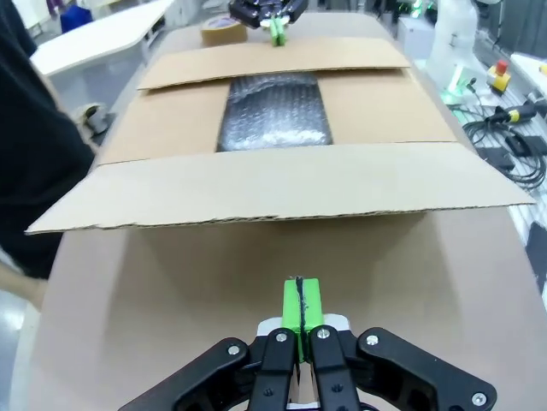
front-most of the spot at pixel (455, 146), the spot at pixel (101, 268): The spot at pixel (455, 146).
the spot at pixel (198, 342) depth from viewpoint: 26.6 cm.
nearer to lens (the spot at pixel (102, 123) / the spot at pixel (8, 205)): The spot at pixel (8, 205).
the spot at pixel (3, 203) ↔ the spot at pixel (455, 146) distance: 61.8 cm.
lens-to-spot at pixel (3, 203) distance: 36.6 cm.
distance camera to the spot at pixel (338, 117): 28.8 cm.
